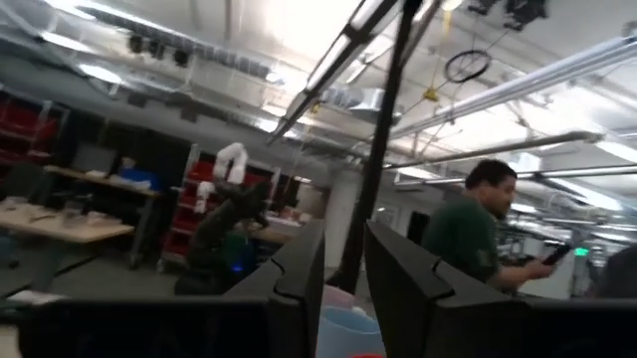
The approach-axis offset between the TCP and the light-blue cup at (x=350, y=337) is 15.7cm.
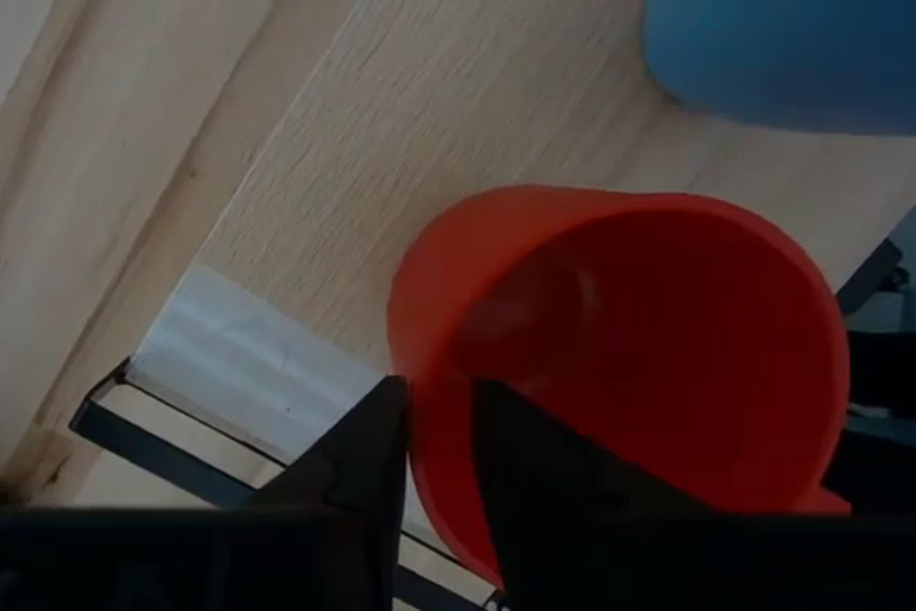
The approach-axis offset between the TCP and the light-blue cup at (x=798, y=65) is 2.5cm.
